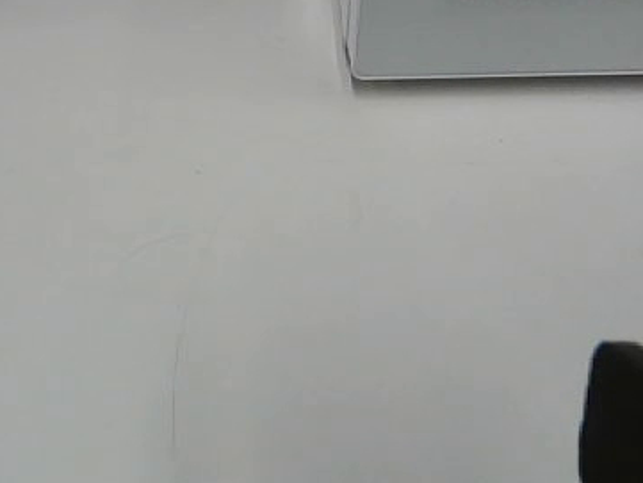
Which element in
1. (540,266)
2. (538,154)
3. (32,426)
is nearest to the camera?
(32,426)

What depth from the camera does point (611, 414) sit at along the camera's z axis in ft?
0.39

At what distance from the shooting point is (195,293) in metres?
0.45

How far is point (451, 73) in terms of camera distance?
0.54 m

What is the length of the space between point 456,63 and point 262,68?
12.3cm

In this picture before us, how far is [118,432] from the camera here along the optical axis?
39.4cm

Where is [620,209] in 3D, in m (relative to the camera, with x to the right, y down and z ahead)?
(0.160, -0.017, 0.491)

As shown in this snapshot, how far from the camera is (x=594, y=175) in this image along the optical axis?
508 millimetres

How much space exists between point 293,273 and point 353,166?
0.09 metres

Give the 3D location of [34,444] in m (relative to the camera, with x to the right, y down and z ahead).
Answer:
(-0.129, 0.091, 0.389)

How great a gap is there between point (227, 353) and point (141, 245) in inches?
3.35

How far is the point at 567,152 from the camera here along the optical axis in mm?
519

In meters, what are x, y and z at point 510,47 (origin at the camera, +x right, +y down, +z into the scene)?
(0.110, -0.114, 0.527)

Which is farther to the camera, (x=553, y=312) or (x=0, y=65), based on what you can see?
(x=0, y=65)

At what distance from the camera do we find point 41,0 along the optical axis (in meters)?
0.61

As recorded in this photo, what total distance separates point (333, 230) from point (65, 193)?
0.15m

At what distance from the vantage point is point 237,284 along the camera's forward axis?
1.481ft

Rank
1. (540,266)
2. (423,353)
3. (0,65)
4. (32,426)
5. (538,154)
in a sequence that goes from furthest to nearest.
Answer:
(0,65)
(538,154)
(540,266)
(423,353)
(32,426)

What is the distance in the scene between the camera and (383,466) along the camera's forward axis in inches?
15.33

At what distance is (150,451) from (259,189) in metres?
0.17

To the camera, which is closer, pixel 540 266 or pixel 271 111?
pixel 540 266

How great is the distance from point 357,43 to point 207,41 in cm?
12.1
